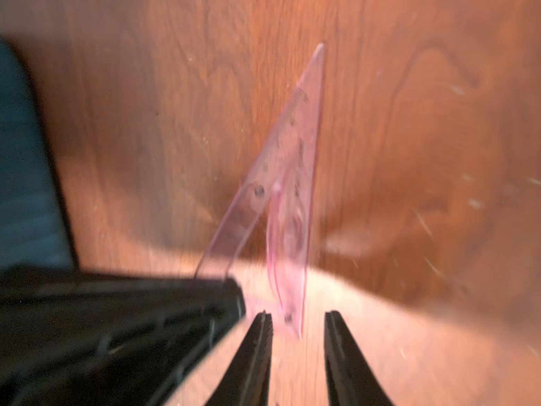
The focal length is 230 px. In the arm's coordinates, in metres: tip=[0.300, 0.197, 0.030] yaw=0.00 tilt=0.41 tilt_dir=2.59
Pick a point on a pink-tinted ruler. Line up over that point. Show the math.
Pink-tinted ruler: pixel (277, 185)
Where the gripper would land: (319, 293)
Gap right in the image ~ -0.021 m
Gap up in the image ~ 0.050 m
Image right, in the arm's axes = (cos(yaw), sin(yaw)) = (cos(0.00), sin(0.00)) = (1.000, 0.000)
Image up, in the arm's axes = (-sin(yaw), cos(yaw)) = (0.000, 1.000)
Move = gap right * image right + gap up * image up = -0.021 * (1.000, 0.000) + 0.050 * (0.000, 1.000) = (-0.021, 0.050) m
Goal = tip + move = (0.300, 0.197) + (-0.021, 0.050) = (0.279, 0.247) m
Distance to move = sqrt((-0.021)**2 + 0.050**2) = 0.054 m
Already lined up (within 0.02 m)? 0.054 >= 0.02, so no
